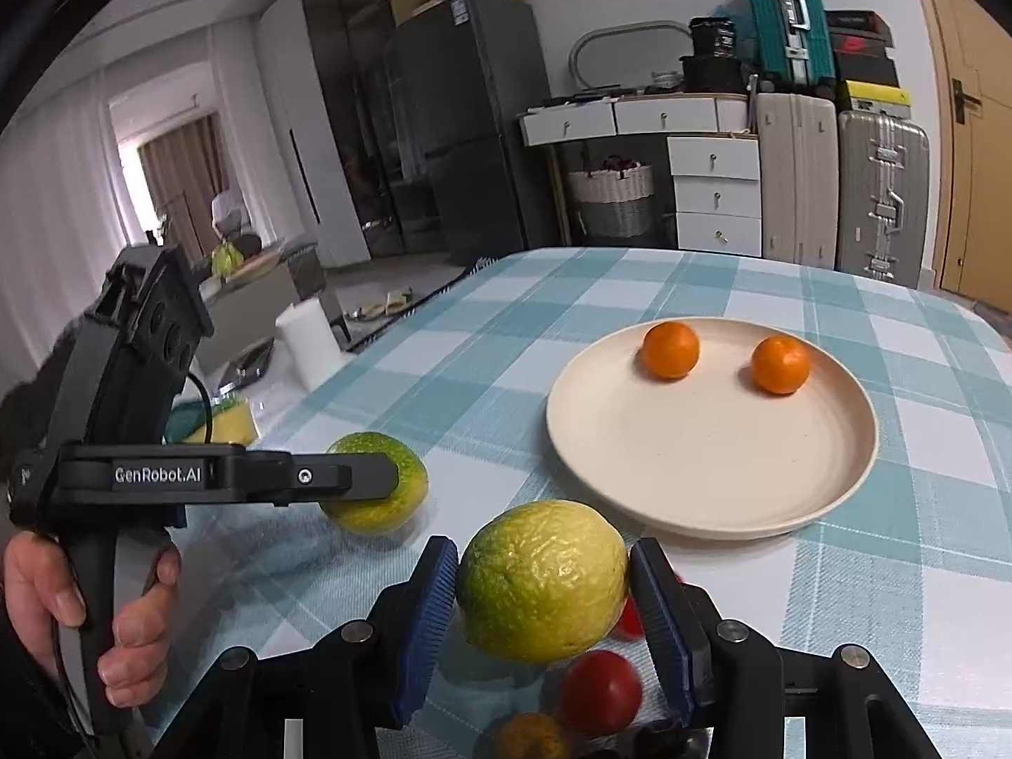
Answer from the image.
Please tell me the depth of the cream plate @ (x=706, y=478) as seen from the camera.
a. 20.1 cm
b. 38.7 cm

a. 20.1 cm

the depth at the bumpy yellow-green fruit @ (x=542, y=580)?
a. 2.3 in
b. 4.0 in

b. 4.0 in

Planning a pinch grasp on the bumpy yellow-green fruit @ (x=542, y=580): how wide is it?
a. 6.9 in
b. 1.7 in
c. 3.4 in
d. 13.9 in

b. 1.7 in

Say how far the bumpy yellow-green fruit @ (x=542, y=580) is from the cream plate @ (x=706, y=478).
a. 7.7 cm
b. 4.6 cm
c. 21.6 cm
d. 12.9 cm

d. 12.9 cm

